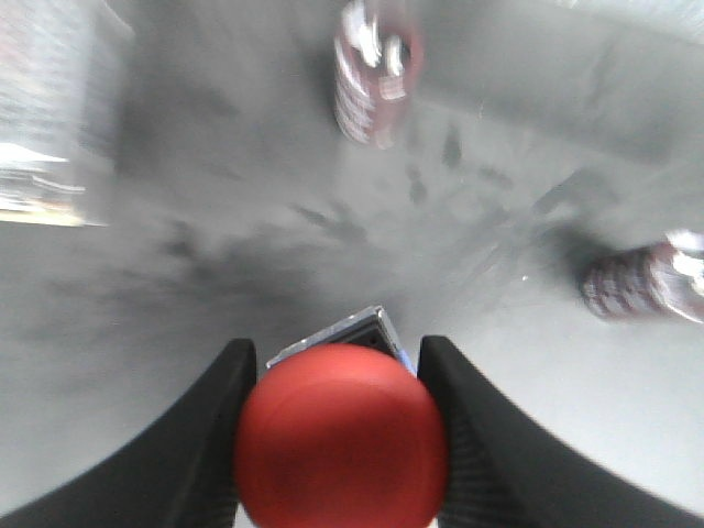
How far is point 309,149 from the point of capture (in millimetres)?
252

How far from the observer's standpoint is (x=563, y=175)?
0.819ft

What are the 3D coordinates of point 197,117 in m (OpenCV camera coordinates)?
(-0.067, -0.057, 0.255)

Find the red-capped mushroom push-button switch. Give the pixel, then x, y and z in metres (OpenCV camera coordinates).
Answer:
[340, 441], at (0.000, 0.033, 0.089)

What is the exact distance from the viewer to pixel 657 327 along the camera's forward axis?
0.232 m

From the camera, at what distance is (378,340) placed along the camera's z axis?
169mm

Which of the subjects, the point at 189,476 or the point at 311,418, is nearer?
the point at 189,476

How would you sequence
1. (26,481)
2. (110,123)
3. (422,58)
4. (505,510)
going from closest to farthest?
1. (505,510)
2. (26,481)
3. (110,123)
4. (422,58)

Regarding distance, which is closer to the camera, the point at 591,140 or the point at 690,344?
the point at 690,344

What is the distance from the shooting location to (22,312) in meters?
0.231

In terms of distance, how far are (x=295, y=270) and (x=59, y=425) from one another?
4.44 inches

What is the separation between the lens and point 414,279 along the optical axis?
9.32 inches

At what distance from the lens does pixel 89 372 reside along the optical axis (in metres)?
0.225

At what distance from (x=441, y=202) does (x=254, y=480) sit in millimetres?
177

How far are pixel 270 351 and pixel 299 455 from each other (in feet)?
0.466

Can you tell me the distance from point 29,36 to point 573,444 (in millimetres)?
274

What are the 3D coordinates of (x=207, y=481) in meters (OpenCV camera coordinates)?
(-0.018, 0.033, 0.075)

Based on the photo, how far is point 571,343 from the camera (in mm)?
230
